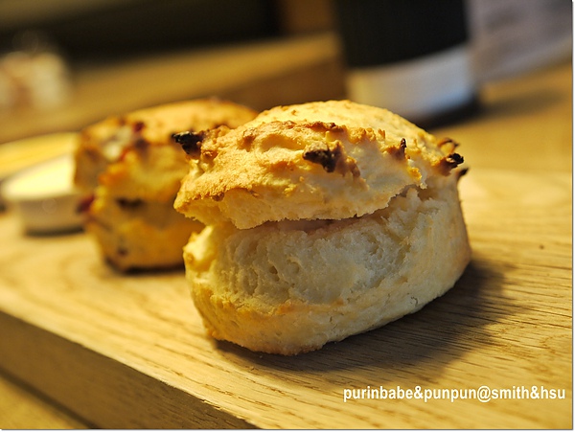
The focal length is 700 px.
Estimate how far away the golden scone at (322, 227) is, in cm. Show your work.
Edges: (174, 207), (461, 207)
Actual span ≈ 7.2 cm
Span in pixels = 461 - 174 = 287 px
Depth = focal length × actual span / span in pixels = 700 × 7.2 / 287 = 17.6 cm
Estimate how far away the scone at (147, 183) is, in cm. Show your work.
Edges: (253, 111), (108, 263)
Actual span ≈ 7.2 cm
Span in pixels = √((253 - 108)² + (263 - 111)²) = 210 px
Depth = focal length × actual span / span in pixels = 700 × 7.2 / 210 = 24.0 cm
